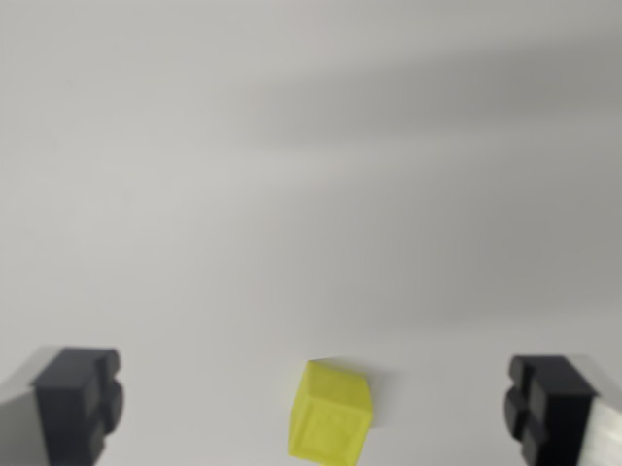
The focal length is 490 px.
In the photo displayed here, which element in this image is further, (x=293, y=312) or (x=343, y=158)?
(x=293, y=312)

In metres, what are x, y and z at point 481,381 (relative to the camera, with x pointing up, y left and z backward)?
(-0.128, -0.142, -0.433)

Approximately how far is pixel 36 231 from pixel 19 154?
6.1 cm

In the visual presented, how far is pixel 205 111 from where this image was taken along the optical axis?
374mm

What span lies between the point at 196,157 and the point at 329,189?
107mm

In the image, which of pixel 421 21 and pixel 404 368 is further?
pixel 404 368

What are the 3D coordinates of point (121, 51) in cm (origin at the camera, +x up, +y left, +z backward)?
(13.4, 14.4, -36.4)

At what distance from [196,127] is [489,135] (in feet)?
0.739

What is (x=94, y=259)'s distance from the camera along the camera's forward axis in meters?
0.401

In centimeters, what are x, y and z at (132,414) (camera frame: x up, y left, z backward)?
(-15.7, 16.3, -43.4)

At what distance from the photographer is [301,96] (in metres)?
0.373

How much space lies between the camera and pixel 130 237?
39.7 cm

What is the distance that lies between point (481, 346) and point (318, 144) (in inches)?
8.72

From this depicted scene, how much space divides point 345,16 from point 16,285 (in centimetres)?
33.7

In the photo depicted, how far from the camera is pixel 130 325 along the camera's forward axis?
16.34 inches

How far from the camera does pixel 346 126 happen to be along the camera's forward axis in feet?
1.243

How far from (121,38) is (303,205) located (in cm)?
18.1

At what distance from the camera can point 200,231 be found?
397 millimetres

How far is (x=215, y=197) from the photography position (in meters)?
0.390

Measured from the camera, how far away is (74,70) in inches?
14.42

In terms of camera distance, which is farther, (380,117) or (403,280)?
(403,280)
